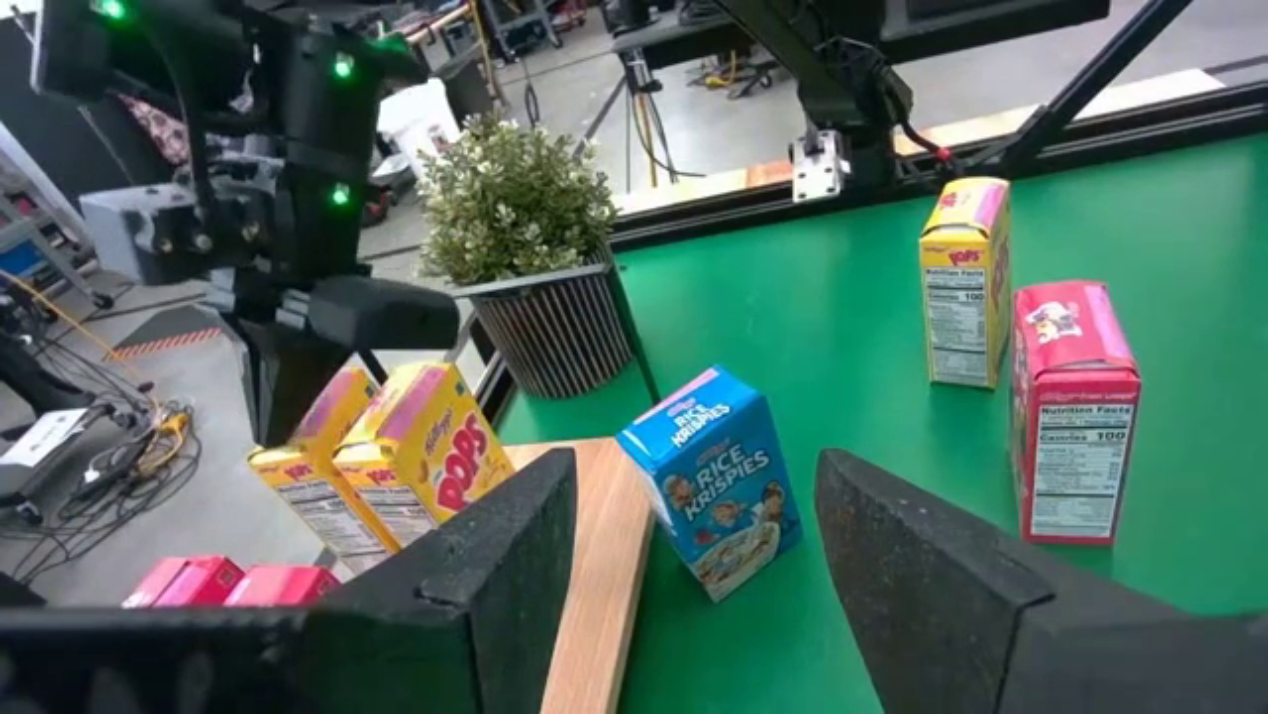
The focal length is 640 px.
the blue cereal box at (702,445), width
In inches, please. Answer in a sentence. Side to side, the width of the blue cereal box at (702,445) is about 3.0 inches.
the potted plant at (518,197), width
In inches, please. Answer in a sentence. Side to side, the width of the potted plant at (518,197) is about 5.9 inches.
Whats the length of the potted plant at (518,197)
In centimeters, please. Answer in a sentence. The span of the potted plant at (518,197) along its longest direction is 23.6 centimeters.
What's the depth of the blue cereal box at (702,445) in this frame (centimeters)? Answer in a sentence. From the viewpoint of this photo, the blue cereal box at (702,445) is 32.2 centimeters away.
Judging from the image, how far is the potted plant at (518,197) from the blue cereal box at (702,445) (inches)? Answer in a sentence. The potted plant at (518,197) and the blue cereal box at (702,445) sit about 10.5 inches from each other.
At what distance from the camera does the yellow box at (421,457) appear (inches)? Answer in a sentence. The yellow box at (421,457) is at a depth of 13.0 inches.
